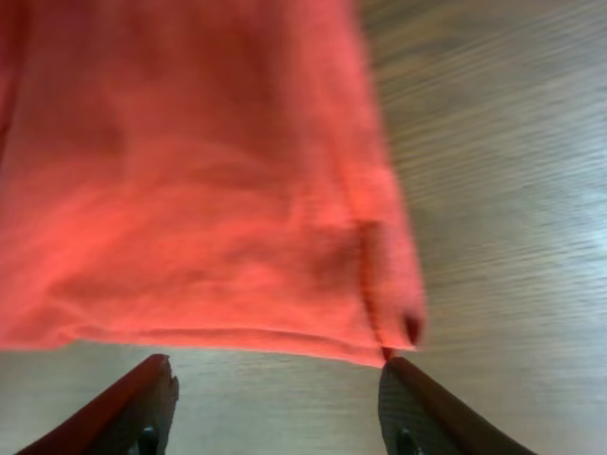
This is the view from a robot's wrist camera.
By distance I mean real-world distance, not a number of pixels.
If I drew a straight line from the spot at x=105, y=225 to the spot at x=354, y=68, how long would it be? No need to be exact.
About 11 cm

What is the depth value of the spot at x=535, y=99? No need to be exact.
About 11 cm

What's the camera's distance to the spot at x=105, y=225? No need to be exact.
About 16 cm

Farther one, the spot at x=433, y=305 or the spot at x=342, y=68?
The spot at x=433, y=305

